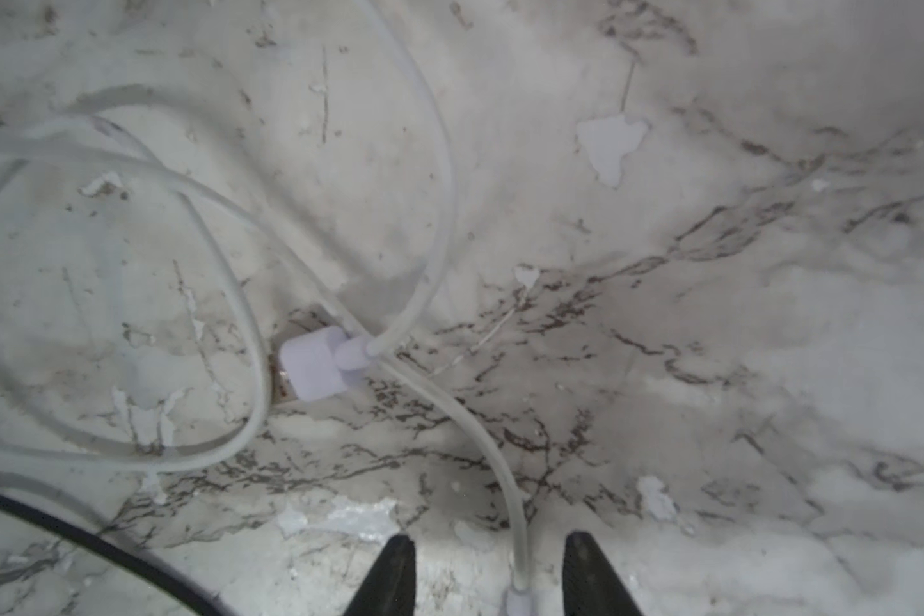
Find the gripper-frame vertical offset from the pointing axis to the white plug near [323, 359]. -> 3.3 cm up
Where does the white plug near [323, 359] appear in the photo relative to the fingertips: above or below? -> above
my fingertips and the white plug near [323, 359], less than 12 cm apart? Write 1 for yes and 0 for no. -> 1
